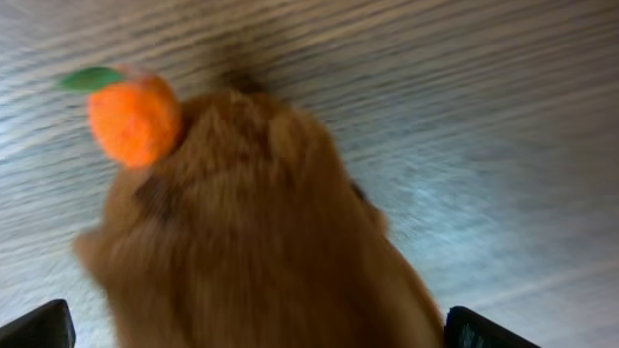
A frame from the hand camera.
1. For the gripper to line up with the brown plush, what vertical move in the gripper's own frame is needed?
Move 1.8 cm up.
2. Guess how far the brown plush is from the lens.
That's 7.6 cm.
